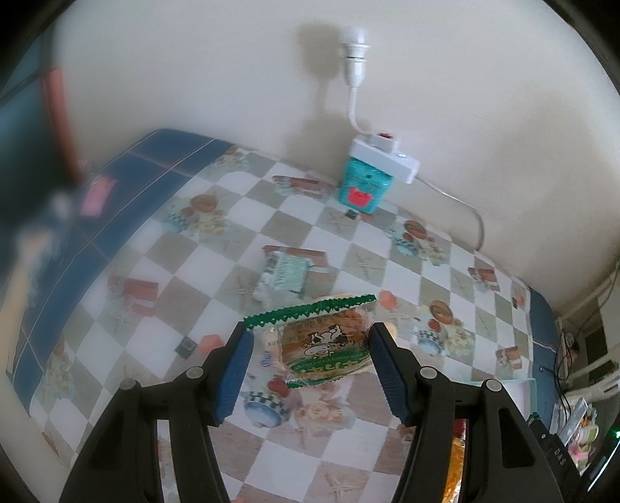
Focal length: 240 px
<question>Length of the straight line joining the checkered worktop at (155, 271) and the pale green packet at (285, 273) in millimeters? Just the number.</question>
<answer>184</answer>
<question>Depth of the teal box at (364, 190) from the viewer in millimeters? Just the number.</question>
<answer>381</answer>
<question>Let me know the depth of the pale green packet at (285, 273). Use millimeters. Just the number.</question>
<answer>292</answer>
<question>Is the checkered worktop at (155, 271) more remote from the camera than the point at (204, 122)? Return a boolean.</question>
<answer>false</answer>
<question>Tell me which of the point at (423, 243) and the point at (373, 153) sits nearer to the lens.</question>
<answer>point at (373, 153)</answer>
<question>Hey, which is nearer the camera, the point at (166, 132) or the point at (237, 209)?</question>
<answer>point at (237, 209)</answer>
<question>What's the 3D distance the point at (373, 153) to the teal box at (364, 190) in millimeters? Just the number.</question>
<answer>67</answer>
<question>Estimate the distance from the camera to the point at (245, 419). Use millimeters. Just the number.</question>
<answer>211</answer>
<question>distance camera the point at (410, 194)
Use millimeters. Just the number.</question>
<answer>432</answer>
